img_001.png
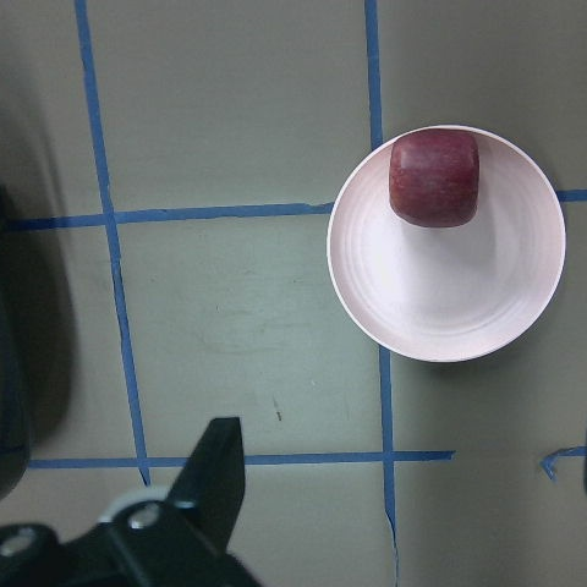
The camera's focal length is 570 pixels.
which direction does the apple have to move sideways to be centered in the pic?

left

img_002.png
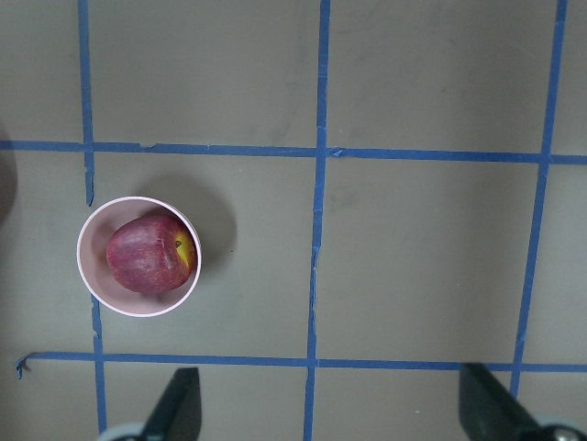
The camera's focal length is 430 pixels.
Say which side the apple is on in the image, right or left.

left

